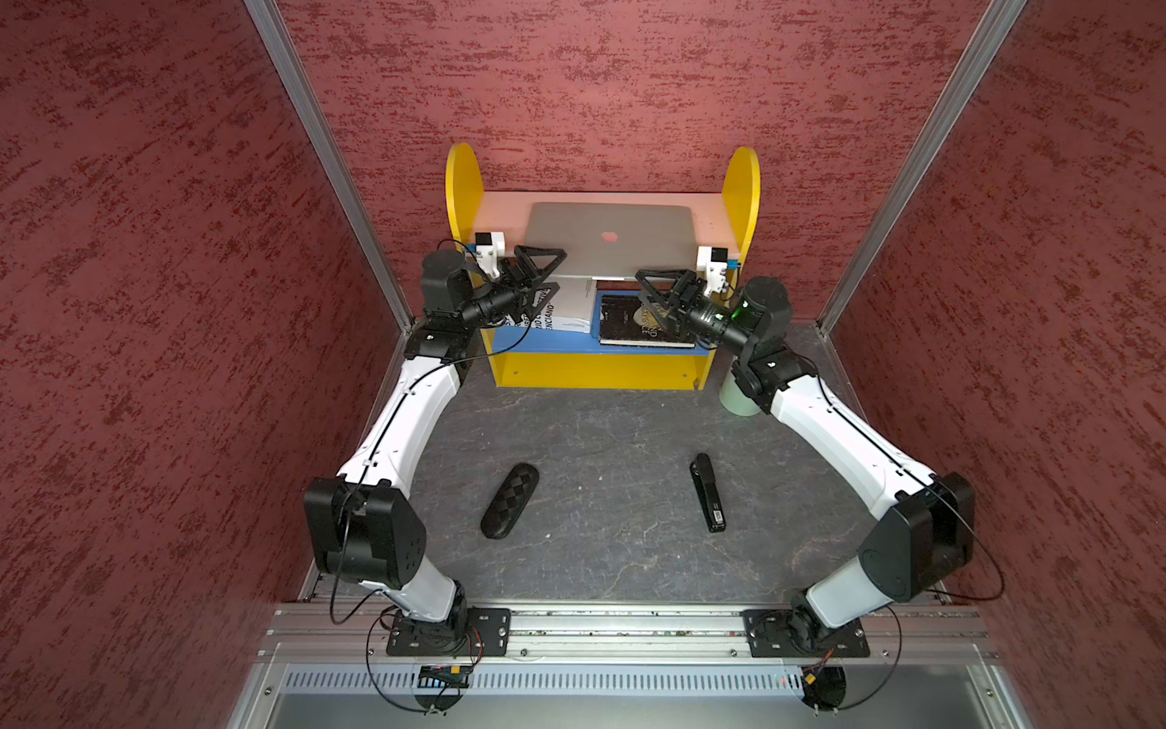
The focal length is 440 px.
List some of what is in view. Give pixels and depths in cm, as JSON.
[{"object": "black stapler", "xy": [705, 481], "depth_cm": 89.8}, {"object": "black glasses case", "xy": [509, 503], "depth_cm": 86.8}]
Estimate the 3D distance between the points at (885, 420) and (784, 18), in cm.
84.7
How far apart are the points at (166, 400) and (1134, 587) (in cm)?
125.7
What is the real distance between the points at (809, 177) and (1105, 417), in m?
0.631
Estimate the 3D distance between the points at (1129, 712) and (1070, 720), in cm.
9.7
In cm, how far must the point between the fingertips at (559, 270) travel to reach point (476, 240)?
13.9
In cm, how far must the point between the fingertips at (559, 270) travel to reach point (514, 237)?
14.3
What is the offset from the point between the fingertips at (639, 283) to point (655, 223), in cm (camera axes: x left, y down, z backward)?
-4.0, -13.0, -11.1
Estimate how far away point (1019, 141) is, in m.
0.706
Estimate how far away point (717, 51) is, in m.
0.761
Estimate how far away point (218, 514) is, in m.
0.655
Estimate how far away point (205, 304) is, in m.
0.630
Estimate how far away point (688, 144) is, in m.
0.884
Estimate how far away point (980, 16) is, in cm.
73.4
